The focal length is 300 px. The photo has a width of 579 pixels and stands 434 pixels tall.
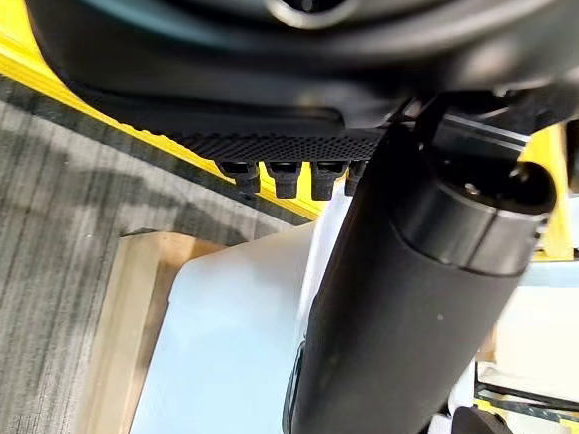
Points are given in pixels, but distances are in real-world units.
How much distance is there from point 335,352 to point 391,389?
0.056ft

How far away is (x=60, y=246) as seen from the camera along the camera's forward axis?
0.505m

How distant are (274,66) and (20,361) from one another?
626mm

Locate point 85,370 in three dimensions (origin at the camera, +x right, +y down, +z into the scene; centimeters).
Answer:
(-33.7, 25.5, 52.1)

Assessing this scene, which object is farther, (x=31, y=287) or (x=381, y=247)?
(x=31, y=287)

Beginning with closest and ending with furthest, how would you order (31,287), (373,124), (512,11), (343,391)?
(512,11), (373,124), (343,391), (31,287)

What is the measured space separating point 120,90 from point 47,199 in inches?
21.83

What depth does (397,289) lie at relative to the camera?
62 mm

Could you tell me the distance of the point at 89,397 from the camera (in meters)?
0.482

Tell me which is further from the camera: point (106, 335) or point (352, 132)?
point (106, 335)

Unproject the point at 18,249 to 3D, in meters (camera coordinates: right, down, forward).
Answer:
(-0.401, 0.049, 0.473)

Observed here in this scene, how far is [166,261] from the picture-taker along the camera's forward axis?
428mm

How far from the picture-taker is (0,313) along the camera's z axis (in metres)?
0.458

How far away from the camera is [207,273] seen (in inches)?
15.06

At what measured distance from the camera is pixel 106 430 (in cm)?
41.9

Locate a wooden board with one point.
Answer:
(123, 329)

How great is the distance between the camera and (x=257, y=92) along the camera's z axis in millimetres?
54

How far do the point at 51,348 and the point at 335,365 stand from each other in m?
0.591
